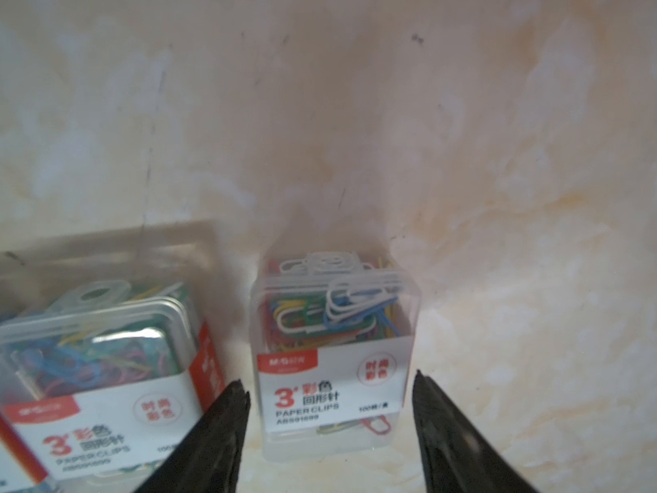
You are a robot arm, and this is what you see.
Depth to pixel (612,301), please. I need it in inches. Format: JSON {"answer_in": 5.2}
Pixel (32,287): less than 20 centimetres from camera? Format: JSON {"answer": true}
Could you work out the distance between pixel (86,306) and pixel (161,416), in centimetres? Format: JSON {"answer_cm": 3.8}
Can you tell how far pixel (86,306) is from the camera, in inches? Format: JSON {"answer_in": 3.2}
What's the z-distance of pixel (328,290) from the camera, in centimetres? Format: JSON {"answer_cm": 8.2}
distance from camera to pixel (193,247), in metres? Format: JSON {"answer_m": 0.093}
